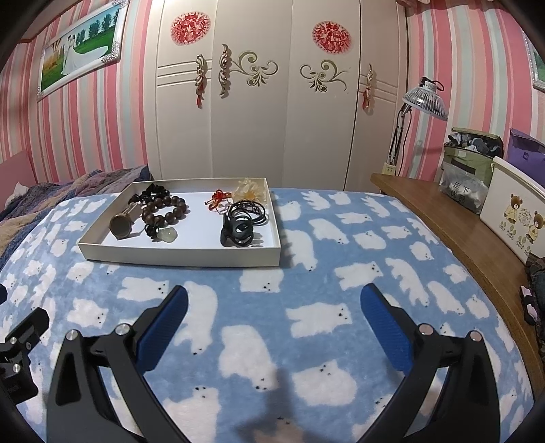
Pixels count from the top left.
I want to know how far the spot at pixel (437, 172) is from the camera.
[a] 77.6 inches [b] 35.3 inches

b

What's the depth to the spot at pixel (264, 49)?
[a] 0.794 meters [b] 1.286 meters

a

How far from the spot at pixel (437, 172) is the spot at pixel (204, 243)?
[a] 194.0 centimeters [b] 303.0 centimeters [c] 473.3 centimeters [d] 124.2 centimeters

d

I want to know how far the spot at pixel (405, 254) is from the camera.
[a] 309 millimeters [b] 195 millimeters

a

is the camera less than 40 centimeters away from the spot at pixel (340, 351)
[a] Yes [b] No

a

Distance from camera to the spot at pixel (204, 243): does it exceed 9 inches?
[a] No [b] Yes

b

